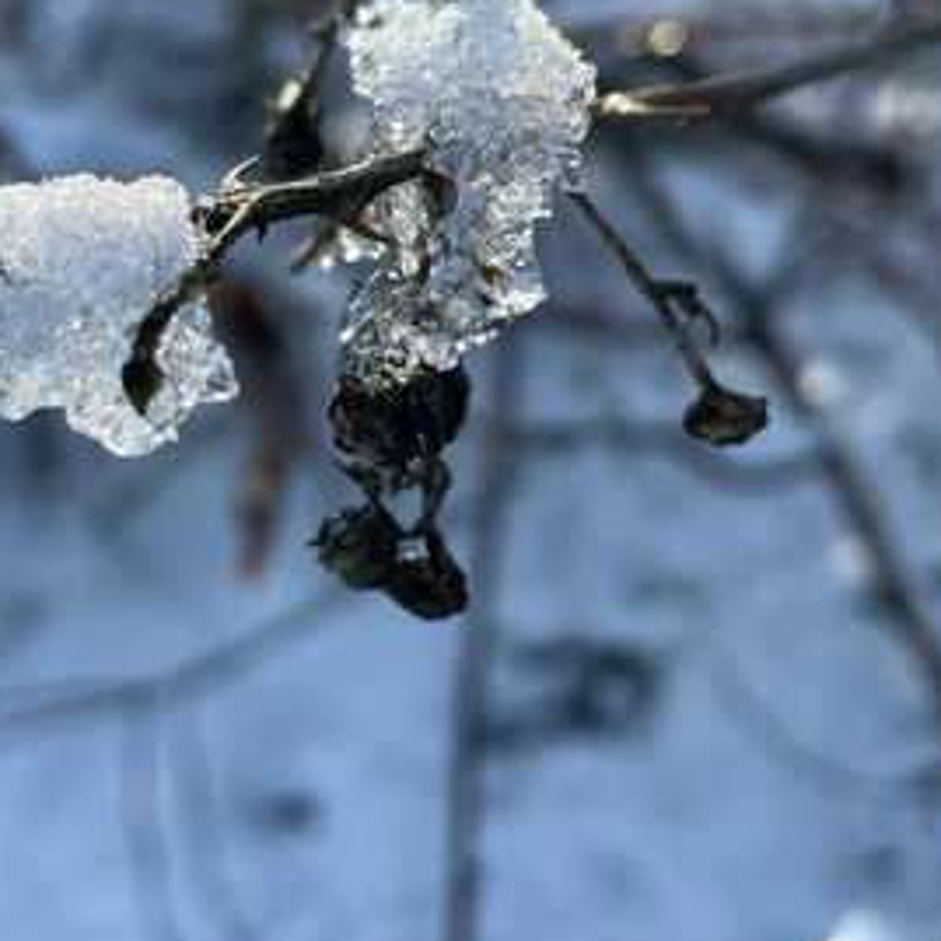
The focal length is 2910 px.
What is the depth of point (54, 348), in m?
0.212
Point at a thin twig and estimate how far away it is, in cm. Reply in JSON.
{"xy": [257, 218], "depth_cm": 20.2}
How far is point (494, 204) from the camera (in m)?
0.214
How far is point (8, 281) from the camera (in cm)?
21.1
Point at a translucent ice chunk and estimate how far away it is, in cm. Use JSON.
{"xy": [15, 292], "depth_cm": 21.1}
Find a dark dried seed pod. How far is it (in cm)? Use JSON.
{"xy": [400, 414], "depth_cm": 21.5}
